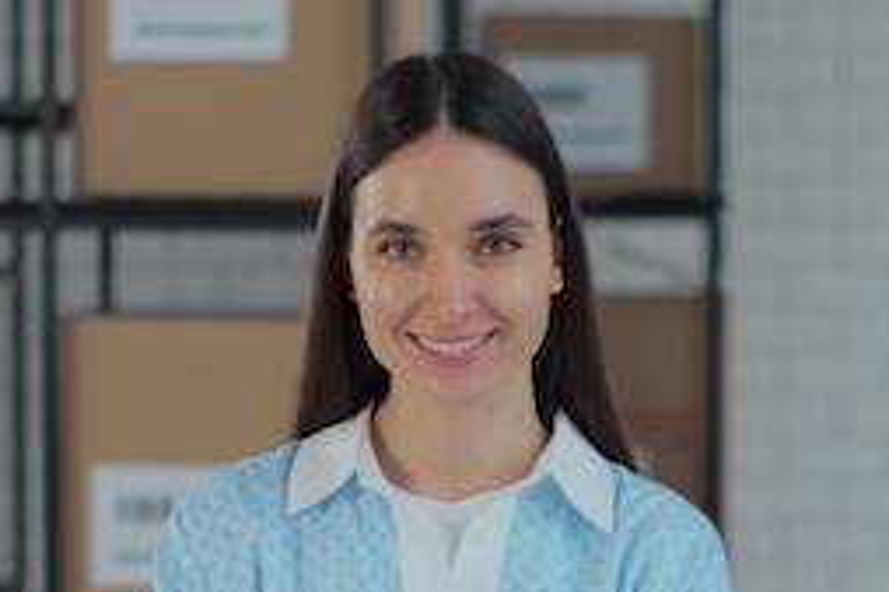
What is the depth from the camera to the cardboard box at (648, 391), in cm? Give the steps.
Edge pixels: (702, 296), (708, 512)
Real size across the line of sight ≈ 27.9 cm
Apparent size = √((708 − 702)² + (512 − 296)²) = 216 px
Focal length ≈ 3240 px
Distance from the camera = focal length × real size ÷ apparent size = 3240 × 27.9 ÷ 216 = 418.5 cm
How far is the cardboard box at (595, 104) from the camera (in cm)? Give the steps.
Edge pixels: (480, 47), (709, 47)
Real size across the line of sight ≈ 33.5 cm
Apparent size = 709 − 480 = 229 px
Distance from the camera = focal length × real size ÷ apparent size = 3240 × 33.5 ÷ 229 = 474.0 cm
